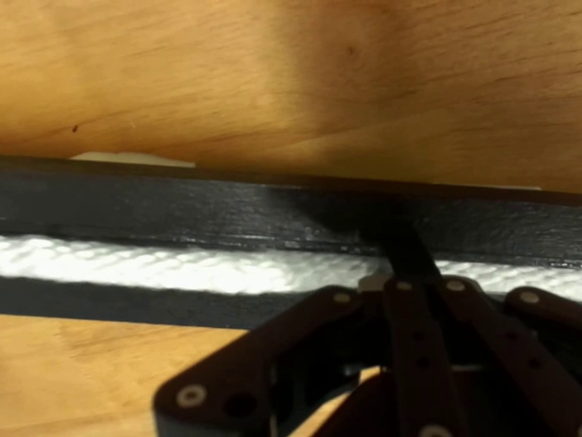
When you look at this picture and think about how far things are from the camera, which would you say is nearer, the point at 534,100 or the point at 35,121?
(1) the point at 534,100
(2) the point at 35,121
(1) the point at 534,100

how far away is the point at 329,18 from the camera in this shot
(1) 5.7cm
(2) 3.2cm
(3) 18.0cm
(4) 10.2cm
(3) 18.0cm

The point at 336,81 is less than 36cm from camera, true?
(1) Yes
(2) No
(1) Yes

